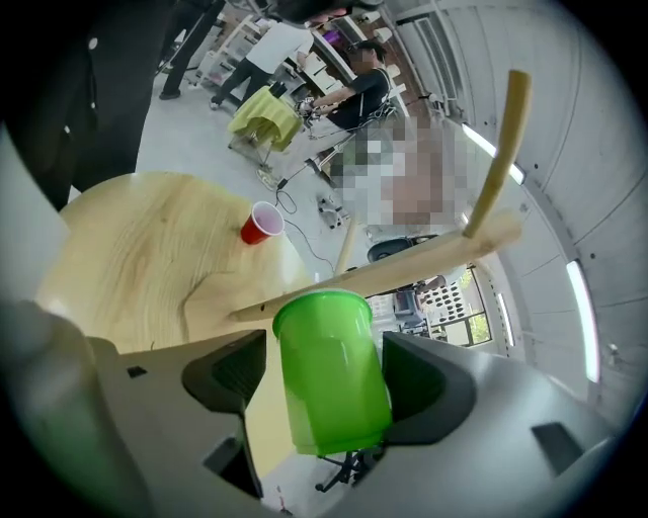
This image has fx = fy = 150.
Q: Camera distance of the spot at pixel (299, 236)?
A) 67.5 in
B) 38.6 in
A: A) 67.5 in
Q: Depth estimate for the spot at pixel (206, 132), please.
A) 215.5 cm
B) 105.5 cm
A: B) 105.5 cm
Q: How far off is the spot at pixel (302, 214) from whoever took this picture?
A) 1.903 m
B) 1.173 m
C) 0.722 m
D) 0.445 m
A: A) 1.903 m
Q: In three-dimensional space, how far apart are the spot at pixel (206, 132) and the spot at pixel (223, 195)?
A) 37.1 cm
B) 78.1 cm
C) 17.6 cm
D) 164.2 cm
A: D) 164.2 cm
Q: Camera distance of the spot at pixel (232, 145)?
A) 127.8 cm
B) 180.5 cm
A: A) 127.8 cm
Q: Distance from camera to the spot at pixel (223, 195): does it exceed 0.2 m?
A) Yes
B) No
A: A) Yes
